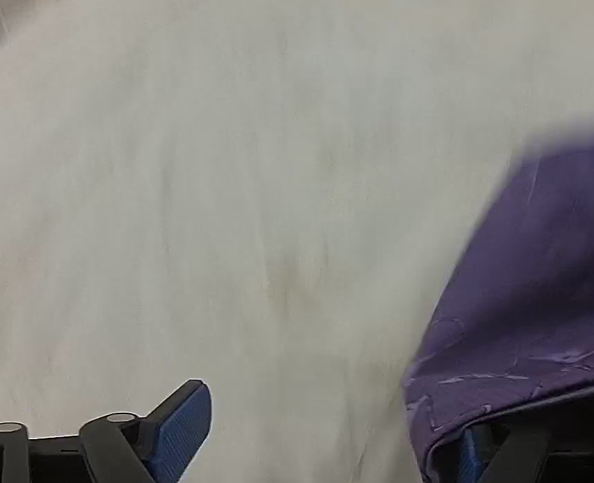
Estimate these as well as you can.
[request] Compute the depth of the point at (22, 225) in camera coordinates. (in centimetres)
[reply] 24.9 centimetres
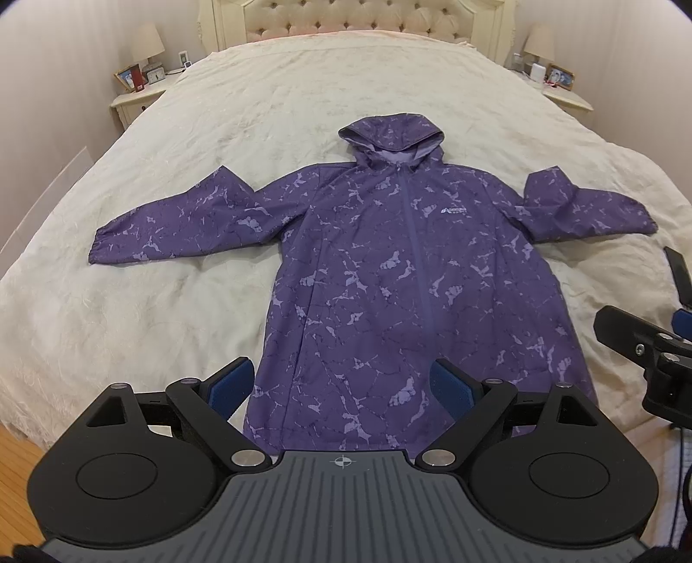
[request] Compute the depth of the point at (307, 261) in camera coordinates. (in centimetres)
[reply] 45.1 centimetres
